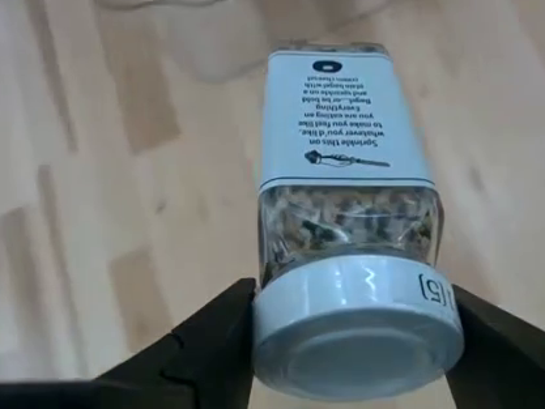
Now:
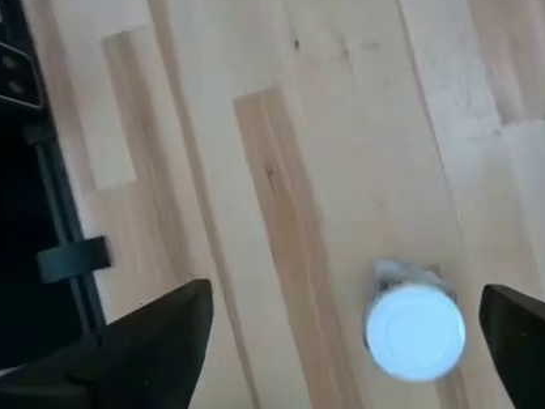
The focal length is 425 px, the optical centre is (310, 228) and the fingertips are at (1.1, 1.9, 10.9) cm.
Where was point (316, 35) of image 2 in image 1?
[178, 199]
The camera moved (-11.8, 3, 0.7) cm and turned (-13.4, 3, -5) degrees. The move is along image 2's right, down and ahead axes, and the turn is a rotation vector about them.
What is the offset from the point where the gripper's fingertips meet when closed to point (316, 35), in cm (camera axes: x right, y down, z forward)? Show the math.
Same point in image 1: (178, 199)
Lens distortion: small
Without the rotation = (178, 199) rotated by (13.4, -3, 5) degrees = (154, 81)
Shift in x = 154 - 316 = -162 px
Pixels from centre = 154 - 310 = -156 px
Depth = (focal length * move right - pixels from centre * move ahead) / shift = (425 * (-11.8) - (-156) * 0.7) / (-162) = (-5015 - (-109.2)) / (-162) = -4905.8 / (-162) = 30.3 cm
Right of the camera = (x - centre x) * depth / focal length = (316 - 310) * 30.3 / 425 = 0.4 cm
Down from the camera = (y - centre y) * depth / focal length = (35 - 228) * 30.3 / 425 = -13.8 cm
From the fingertips = (right, down, depth) - fingertips = (0.4, -13.8, 30.3) - (1.1, 1.9, 10.9) = (-0.7, -15.7, 19.4) cm
Between the fingers? no
